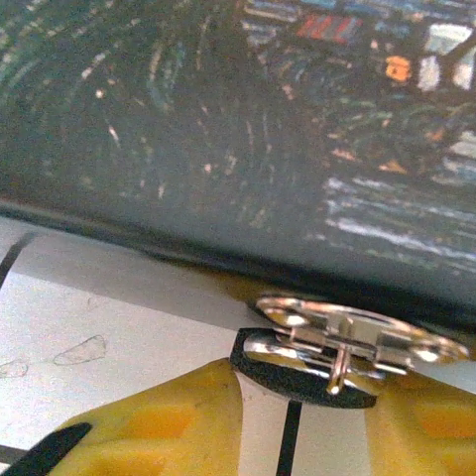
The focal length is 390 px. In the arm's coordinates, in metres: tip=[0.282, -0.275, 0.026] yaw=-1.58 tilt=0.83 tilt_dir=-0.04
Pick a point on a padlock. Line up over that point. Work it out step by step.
Padlock: pixel (319, 360)
Where the gripper would land: (303, 383)
Error right in the image ≈ 0.002 m
Error up in the image ≈ 0.004 m
Image right, in the arm's axes = (cos(yaw), sin(yaw)) = (cos(-1.58), sin(-1.58)) = (-0.009, -1.000)
Image up, in the arm's axes = (-sin(yaw), cos(yaw)) = (1.000, -0.009)
Move = error right × image right + error up × image up = 0.002 × (-0.009, -1.000) + 0.004 × (1.000, -0.009) = (0.004, -0.002) m
New position = tip + move = (0.282, -0.275) + (0.004, -0.002) = (0.286, -0.277) m
Length of the move = √(0.004² + (-0.002)²) = 0.004 m
Lined up before moving (within 0.02 m)? 0.004 < 0.02, so yes
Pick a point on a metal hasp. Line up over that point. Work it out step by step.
Metal hasp: pixel (359, 328)
Where the gripper would land: (303, 383)
Error right in the image ≈ 0.007 m
Error up in the image ≈ 0.007 m
Image right, in the arm's axes = (cos(yaw), sin(yaw)) = (cos(-1.58), sin(-1.58)) = (-0.009, -1.000)
Image up, in the arm's axes = (-sin(yaw), cos(yaw)) = (1.000, -0.009)
Move = error right × image right + error up × image up = 0.007 × (-0.009, -1.000) + 0.007 × (1.000, -0.009) = (0.007, -0.007) m
New position = tip + move = (0.282, -0.275) + (0.007, -0.007) = (0.289, -0.282) m
Length of the move = √(0.007² + (-0.007)²) = 0.010 m
Lined up before moving (within 0.02 m)? 0.010 < 0.02, so yes
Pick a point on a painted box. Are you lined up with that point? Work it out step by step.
Painted box: pixel (281, 130)
Where the gripper would land: (303, 383)
Error right in the image ≈ -0.006 m
Error up in the image ≈ 0.039 m
Image right, in the arm's axes = (cos(yaw), sin(yaw)) = (cos(-1.58), sin(-1.58)) = (-0.009, -1.000)
Image up, in the arm's axes = (-sin(yaw), cos(yaw)) = (1.000, -0.009)
Move = error right × image right + error up × image up = -0.006 × (-0.009, -1.000) + 0.039 × (1.000, -0.009) = (0.039, 0.006) m
New position = tip + move = (0.282, -0.275) + (0.039, 0.006) = (0.321, -0.269) m
Length of the move = √(0.039² + 0.006²) = 0.039 m
Lined up (within 0.02 m)? 0.039 ≥ 0.02, so no
